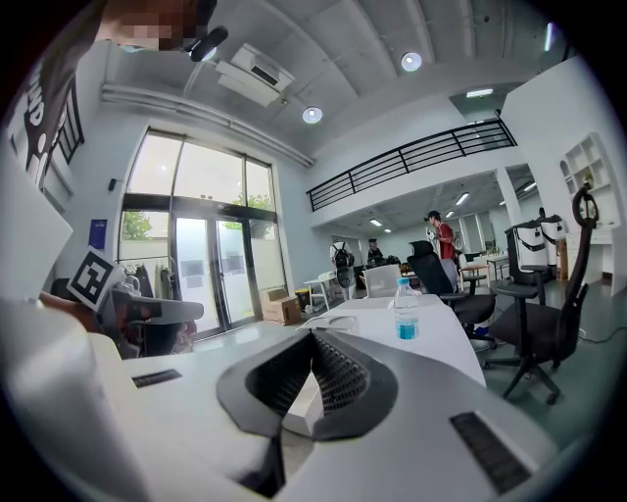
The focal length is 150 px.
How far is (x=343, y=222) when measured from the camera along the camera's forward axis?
5.36 meters

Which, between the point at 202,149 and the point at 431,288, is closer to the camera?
the point at 431,288

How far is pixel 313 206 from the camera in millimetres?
4881

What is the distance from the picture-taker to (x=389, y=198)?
132.35 inches

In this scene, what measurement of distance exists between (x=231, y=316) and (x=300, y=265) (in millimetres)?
2157

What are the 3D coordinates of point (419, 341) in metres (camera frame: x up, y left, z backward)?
(-0.286, -0.341, -0.377)

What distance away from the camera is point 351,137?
3927mm

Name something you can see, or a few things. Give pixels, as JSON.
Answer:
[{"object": "table", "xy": [445, 340]}]

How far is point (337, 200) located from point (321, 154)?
1976 mm

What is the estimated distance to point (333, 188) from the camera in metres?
4.41

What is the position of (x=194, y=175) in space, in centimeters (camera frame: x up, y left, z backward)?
(169.6, 262.9, -249.5)

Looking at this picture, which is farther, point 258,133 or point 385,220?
point 385,220

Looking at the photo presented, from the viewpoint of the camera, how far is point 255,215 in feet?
11.39

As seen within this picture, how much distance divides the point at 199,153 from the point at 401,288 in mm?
4459

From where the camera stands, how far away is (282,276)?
392.7 centimetres

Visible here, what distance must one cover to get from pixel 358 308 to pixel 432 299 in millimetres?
467

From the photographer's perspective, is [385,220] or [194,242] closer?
[194,242]

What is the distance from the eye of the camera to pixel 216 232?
277.0 centimetres
